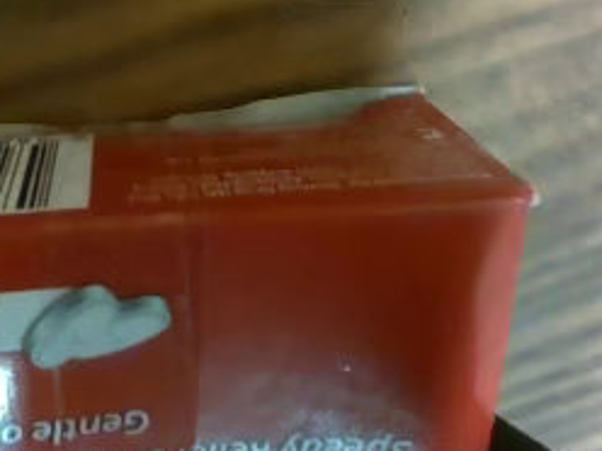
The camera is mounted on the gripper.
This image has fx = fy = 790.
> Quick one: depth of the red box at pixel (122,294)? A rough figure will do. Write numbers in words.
Sixty-four millimetres
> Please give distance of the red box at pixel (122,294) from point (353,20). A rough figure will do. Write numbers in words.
Forty-three millimetres
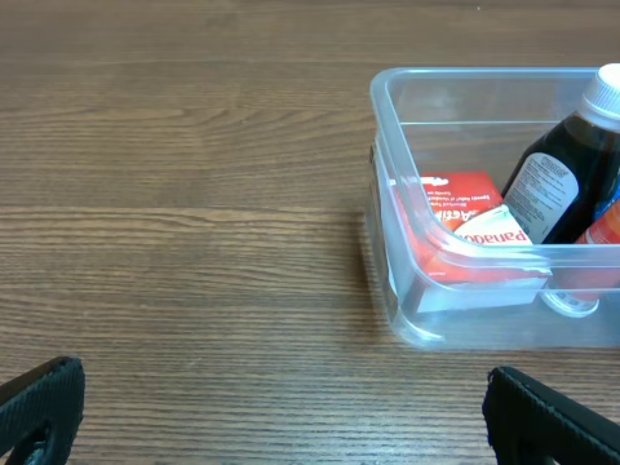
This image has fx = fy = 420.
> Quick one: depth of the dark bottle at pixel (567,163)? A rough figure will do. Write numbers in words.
Two hundred thirty-five millimetres
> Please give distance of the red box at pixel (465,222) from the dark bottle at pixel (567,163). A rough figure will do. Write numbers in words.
Sixty millimetres
